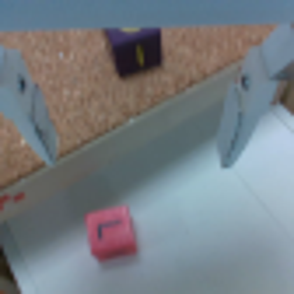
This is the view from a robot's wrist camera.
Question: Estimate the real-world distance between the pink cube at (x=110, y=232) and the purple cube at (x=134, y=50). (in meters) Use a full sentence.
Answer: From the pink cube at (x=110, y=232) to the purple cube at (x=134, y=50) it is 0.14 metres.

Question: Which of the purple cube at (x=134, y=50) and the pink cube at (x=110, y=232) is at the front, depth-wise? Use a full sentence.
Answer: Of the purple cube at (x=134, y=50) and the pink cube at (x=110, y=232), nearest the camera position is the purple cube.

